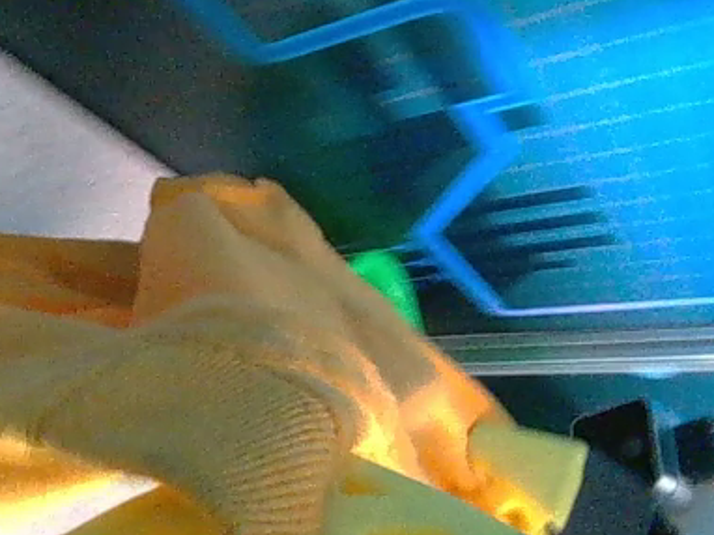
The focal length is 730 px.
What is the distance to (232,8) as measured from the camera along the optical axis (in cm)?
40.8

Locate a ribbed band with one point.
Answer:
(230, 449)

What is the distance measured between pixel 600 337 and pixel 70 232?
583 millimetres

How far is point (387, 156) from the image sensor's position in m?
0.544

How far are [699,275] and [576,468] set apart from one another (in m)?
0.504

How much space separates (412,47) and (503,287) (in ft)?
1.223

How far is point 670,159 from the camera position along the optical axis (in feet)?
1.716

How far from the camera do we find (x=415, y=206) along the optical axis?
0.615 metres

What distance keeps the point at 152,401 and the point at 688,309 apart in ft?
2.509

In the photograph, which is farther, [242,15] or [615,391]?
[615,391]

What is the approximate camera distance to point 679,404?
31.43 inches

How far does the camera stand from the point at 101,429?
0.093m

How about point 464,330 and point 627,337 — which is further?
point 464,330

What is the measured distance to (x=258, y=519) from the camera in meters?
0.072

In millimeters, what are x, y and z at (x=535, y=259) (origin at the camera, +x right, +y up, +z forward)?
(162, 9, 688)

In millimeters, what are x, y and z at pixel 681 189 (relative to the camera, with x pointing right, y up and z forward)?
(238, 58, 558)

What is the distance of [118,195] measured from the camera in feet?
1.742

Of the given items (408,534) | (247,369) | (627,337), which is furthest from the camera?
(627,337)
